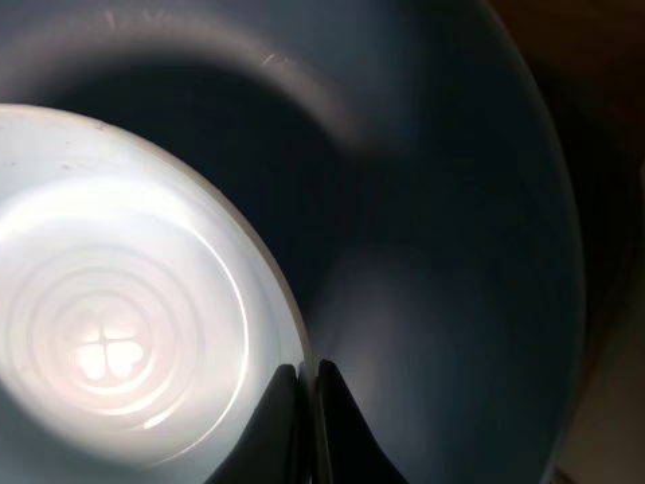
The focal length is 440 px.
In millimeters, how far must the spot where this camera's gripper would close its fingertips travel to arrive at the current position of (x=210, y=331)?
44

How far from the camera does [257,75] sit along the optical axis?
13.0 cm

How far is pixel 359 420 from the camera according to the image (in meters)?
0.069

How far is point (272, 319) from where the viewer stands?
0.126 meters

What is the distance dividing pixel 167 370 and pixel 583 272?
0.431ft

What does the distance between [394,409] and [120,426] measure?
86mm

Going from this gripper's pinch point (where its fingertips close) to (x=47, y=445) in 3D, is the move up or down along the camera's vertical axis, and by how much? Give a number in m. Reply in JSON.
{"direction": "down", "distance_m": 0.028}

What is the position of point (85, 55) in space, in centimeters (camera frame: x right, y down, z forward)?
(-7.1, -5.5, 12.5)

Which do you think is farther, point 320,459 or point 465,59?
point 465,59

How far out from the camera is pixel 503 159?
13.5 cm

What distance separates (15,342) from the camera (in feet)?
0.399

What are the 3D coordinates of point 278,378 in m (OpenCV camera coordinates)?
(-0.009, 0.027, 0.085)

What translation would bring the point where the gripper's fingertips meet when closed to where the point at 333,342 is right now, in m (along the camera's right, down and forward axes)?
(0.009, -0.002, 0.046)

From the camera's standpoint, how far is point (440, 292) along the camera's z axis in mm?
140

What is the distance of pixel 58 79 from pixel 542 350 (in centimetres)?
17.0

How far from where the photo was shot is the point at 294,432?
6.5cm

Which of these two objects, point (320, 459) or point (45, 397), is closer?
point (320, 459)

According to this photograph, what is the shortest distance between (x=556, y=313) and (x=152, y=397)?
0.128 m

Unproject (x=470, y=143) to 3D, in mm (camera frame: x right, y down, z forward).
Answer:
(45, -30, 135)

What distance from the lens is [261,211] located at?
13.4cm

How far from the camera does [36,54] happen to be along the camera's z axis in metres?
0.124

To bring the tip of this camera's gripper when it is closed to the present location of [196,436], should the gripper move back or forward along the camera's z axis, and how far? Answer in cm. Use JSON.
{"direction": "forward", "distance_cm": 3.5}

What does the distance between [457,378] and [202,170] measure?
0.342 ft

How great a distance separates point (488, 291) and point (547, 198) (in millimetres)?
34
